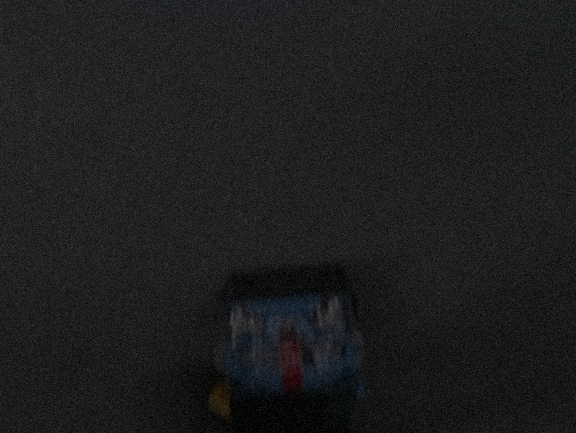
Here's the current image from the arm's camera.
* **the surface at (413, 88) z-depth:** 15.6 centimeters
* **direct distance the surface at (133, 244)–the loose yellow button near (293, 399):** 6.1 centimeters
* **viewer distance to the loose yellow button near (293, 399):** 14.3 centimeters
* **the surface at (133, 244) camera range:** 16.4 centimeters
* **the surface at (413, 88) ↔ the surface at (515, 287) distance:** 6.2 centimeters
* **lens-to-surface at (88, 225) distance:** 16.3 centimeters
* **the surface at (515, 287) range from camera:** 16.6 centimeters
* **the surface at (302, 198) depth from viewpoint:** 16.2 centimeters
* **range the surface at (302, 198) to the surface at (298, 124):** 1.9 centimeters
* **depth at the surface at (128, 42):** 15.4 centimeters
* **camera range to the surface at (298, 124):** 15.8 centimeters
